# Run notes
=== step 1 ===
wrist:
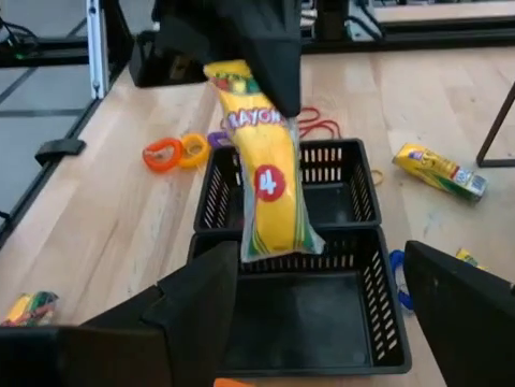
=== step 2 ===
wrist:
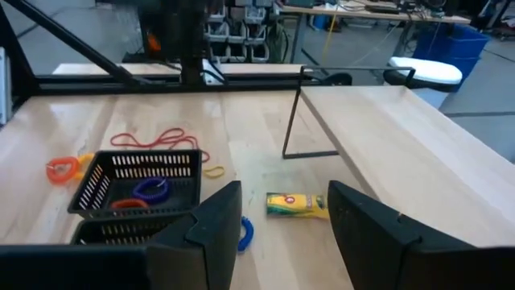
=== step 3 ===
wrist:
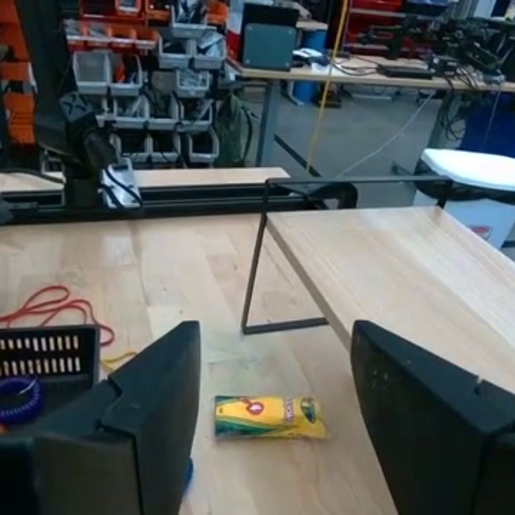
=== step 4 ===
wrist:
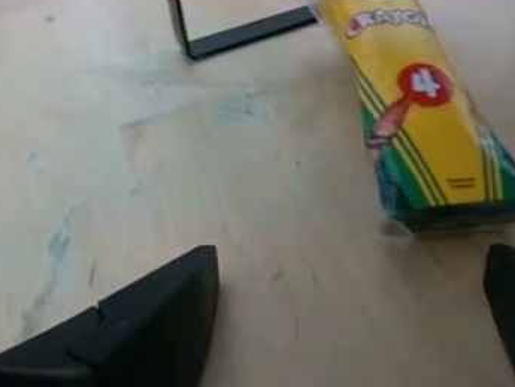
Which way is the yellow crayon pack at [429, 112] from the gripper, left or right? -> For the yellow crayon pack at [429, 112], it's right.
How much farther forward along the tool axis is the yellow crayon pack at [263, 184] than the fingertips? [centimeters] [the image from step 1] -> 4.3 cm in the pointing direction.
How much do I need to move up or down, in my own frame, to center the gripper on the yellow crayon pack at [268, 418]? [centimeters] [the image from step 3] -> Should be 21.0 cm down.
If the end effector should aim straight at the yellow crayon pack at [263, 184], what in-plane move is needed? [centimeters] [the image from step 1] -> Move 2.0 cm to the left and 0.8 cm up to align with the yellow crayon pack at [263, 184].
